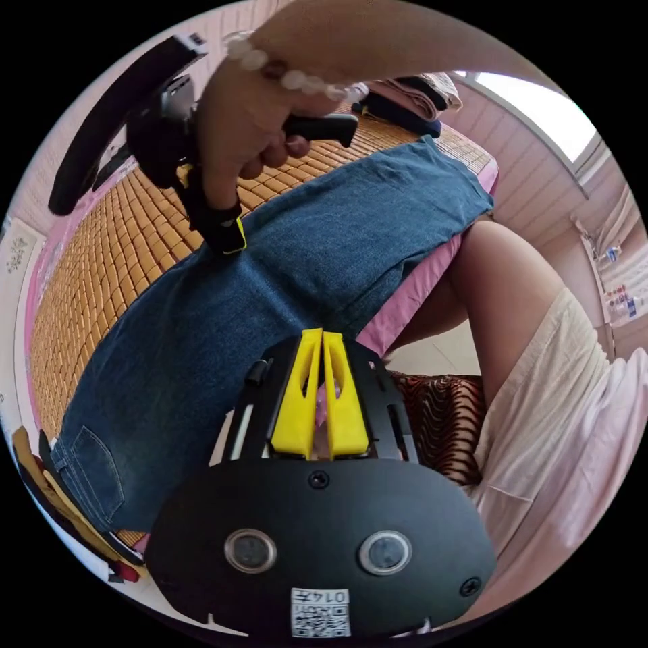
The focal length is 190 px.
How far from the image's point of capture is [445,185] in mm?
283

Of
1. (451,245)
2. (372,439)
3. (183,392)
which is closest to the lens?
(372,439)

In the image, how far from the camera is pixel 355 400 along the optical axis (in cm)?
7.7

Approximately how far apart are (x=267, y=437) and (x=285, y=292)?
14.7cm

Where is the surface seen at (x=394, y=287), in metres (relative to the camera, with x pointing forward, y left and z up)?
(0.200, -0.077, 0.048)

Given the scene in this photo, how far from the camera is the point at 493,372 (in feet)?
0.65

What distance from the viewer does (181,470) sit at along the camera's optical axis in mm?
124

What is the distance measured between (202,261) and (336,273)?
0.504 ft

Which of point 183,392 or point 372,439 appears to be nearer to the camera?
point 372,439

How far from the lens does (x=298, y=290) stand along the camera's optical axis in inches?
7.36

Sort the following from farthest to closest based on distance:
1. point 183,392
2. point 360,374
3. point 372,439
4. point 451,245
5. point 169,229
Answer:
point 451,245
point 169,229
point 183,392
point 360,374
point 372,439

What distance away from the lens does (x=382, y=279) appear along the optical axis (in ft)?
0.65

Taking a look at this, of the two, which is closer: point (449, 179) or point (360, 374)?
point (360, 374)

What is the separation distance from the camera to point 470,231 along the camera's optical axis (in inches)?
10.65

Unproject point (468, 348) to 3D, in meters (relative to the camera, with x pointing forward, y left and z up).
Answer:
(0.833, -0.753, -0.094)

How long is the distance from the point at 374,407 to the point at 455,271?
37.0 centimetres

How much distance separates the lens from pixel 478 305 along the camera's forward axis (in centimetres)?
25.1

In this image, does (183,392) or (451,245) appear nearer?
(183,392)

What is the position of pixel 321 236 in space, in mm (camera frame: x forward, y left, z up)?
(207, 4, 110)

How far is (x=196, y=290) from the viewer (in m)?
0.17

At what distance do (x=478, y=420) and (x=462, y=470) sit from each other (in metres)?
0.07

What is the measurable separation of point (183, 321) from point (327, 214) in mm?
211

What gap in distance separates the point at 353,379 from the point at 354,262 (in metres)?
0.15
